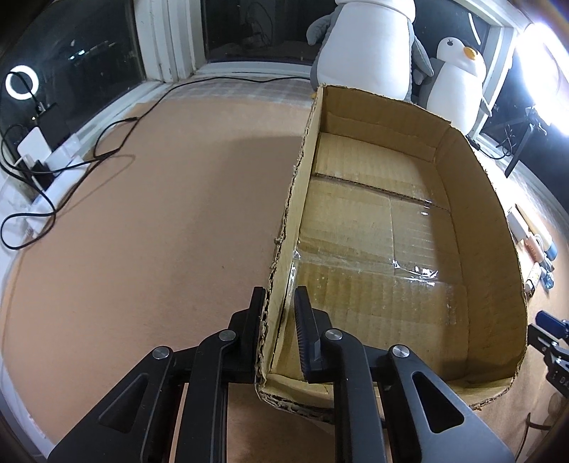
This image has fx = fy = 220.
> Pixel x=382, y=207 and pixel x=193, y=314: which is further from the camera?
Pixel x=382, y=207
> What's the length of the vector from pixel x=391, y=304 to pixel x=235, y=367? [cm]
11.5 centimetres
> Estimate the true distance between pixel x=193, y=314 and pixel x=224, y=220. [cm]
7.9 centimetres
> Work out how far pixel x=431, y=334 is from pixel x=407, y=288. [cm]
4.2 centimetres
